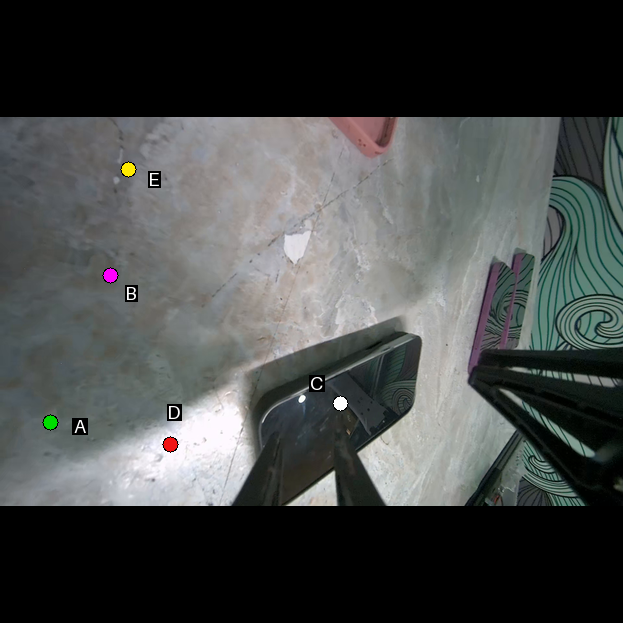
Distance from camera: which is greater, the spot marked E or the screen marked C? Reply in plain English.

Of the spot marked E and the screen marked C, the camera is farther from the screen marked C.

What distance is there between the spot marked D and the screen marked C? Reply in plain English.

The straight-line distance between the spot marked D and the screen marked C is 99 mm.

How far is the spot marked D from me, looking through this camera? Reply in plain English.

The depth of the spot marked D is 103 mm.

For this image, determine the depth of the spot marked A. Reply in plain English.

The distance between the lens and the spot marked A is 80 mm.

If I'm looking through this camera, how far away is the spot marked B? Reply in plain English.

From where the picture was taken, the spot marked B is about 84 mm away.

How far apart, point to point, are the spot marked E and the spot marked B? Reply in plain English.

The spot marked E and the spot marked B are 38 mm apart.

